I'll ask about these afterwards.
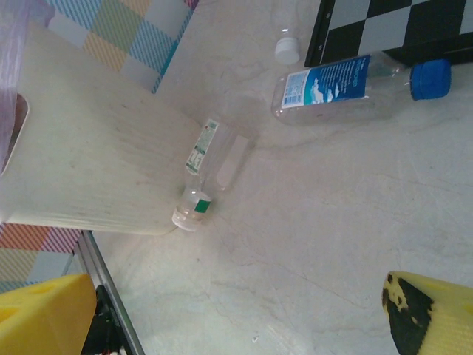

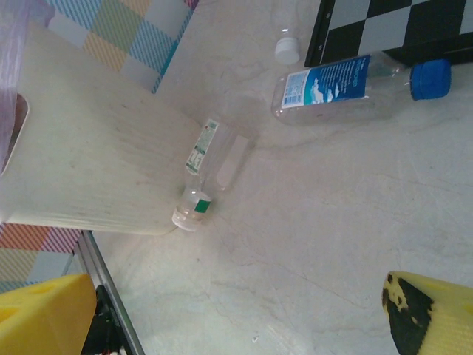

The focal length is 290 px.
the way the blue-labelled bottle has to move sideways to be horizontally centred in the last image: left.
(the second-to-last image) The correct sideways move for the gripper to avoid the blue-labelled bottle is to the left.
